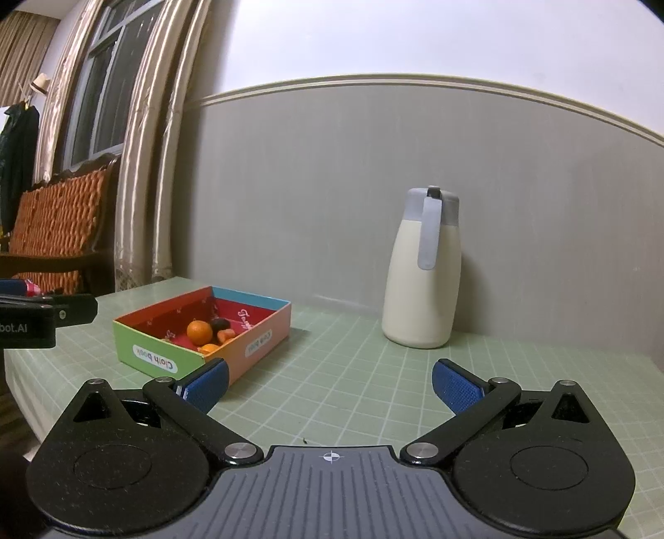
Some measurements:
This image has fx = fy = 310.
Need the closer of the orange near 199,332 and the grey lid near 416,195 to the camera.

orange

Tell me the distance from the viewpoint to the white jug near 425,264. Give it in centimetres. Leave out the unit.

43.6

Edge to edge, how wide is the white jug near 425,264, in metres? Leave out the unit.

0.121

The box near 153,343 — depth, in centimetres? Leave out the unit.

30.9

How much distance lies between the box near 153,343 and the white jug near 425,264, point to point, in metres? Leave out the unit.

0.374

